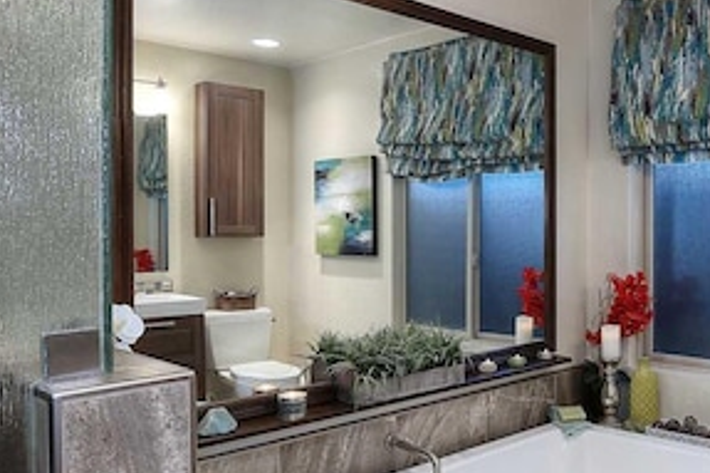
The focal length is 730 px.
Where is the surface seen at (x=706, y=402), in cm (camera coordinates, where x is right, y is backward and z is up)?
(153, -293, -73)

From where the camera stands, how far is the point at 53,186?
85 cm

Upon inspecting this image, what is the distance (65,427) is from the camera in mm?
818

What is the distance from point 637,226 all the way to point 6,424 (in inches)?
115

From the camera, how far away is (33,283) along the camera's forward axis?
848 mm

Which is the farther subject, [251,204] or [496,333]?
[496,333]

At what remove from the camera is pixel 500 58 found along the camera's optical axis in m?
3.02

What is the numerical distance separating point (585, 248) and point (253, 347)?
1712 mm

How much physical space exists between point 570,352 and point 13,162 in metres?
2.87

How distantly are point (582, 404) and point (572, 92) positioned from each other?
1.46 m

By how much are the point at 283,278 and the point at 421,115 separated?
837 mm

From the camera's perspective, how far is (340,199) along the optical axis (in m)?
2.64

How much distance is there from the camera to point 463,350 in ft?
9.61

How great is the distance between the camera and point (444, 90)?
287cm

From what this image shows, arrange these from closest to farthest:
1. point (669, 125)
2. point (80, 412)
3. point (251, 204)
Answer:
point (80, 412), point (251, 204), point (669, 125)

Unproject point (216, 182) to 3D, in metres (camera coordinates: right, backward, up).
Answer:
(-0.39, -2.36, 0.16)

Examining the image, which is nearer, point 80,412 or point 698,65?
point 80,412

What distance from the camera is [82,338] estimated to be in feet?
2.85

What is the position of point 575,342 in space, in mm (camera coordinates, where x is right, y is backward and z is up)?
(1046, -3312, -509)

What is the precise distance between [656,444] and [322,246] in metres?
1.50

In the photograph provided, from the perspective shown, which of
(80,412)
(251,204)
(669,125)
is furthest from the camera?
(669,125)

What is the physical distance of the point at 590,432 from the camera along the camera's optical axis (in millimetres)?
2897

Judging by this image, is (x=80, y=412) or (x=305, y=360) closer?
(x=80, y=412)
